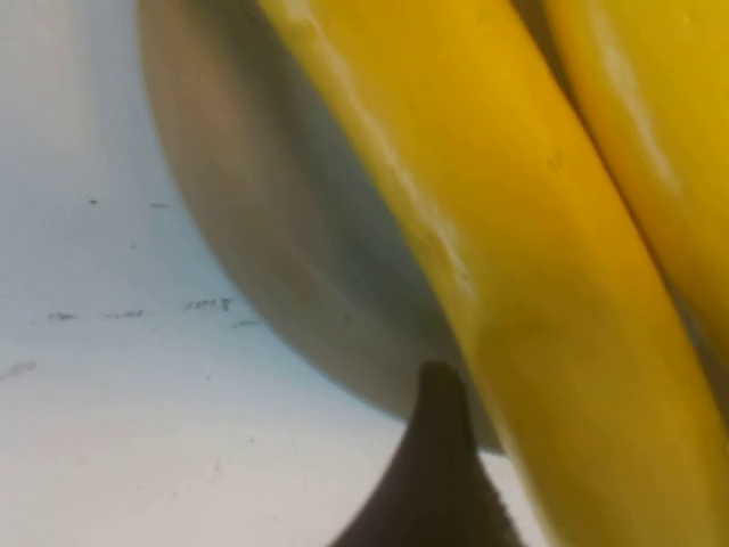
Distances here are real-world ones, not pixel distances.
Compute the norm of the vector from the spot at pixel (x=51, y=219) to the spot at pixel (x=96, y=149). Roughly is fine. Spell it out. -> two centimetres
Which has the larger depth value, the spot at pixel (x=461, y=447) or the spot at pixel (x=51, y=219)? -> the spot at pixel (x=51, y=219)
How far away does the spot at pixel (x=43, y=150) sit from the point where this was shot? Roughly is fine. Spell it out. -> sixteen centimetres
